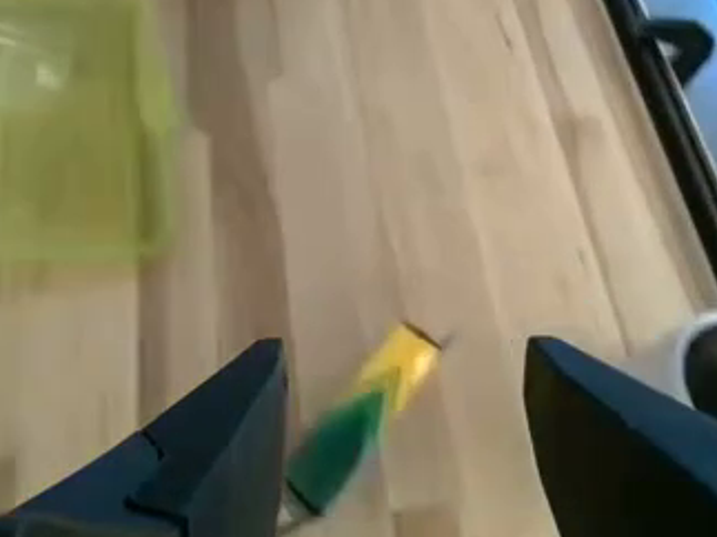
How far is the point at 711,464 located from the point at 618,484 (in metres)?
0.01

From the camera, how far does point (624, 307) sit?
19.53 inches

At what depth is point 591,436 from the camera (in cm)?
8.3

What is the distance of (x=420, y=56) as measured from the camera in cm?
55.7

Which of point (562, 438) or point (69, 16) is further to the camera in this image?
point (69, 16)

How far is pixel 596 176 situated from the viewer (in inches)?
21.50

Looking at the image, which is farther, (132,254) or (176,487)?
(132,254)

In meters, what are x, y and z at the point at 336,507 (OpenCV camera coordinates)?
(-0.012, 0.127, 0.387)

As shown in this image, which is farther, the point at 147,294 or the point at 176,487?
the point at 147,294

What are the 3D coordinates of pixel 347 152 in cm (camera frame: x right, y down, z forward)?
(-0.8, -8.1, 49.5)

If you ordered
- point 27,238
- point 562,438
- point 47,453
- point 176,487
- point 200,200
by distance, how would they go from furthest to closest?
point 200,200, point 27,238, point 47,453, point 562,438, point 176,487

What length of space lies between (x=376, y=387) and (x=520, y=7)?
1.358 ft

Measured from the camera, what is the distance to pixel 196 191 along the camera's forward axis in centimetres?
45.1

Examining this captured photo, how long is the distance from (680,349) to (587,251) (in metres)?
0.12

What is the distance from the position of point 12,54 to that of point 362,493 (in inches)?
14.07

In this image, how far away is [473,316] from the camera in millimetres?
463

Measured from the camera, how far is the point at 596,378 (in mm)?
88

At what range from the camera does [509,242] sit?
0.50 m

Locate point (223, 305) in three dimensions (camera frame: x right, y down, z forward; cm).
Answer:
(-8.0, 2.1, 42.2)

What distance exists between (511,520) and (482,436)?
4.9 centimetres

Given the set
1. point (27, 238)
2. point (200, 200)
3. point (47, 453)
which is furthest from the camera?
point (200, 200)

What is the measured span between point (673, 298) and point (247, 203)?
306 millimetres

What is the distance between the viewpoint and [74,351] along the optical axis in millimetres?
387
